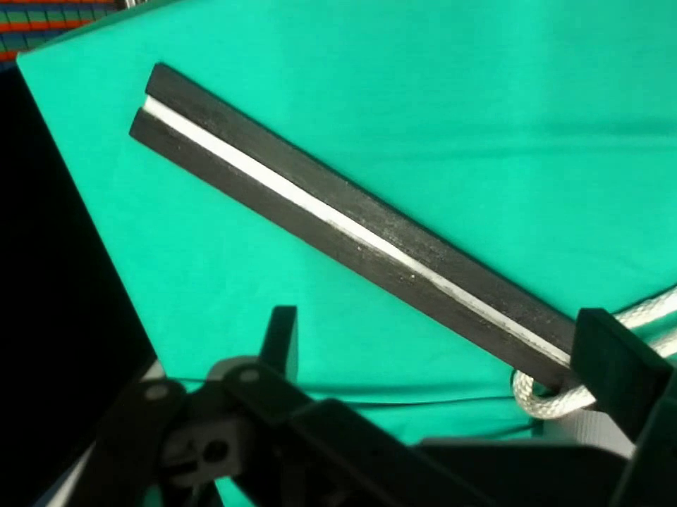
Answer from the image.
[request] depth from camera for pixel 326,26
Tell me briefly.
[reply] From the viewpoint of this photo, pixel 326,26 is 0.403m away.
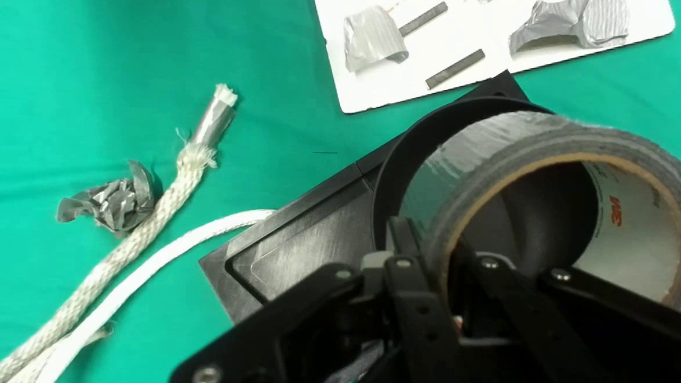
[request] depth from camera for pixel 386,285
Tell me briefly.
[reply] From the viewpoint of this photo, pixel 386,285 is 0.116m away.
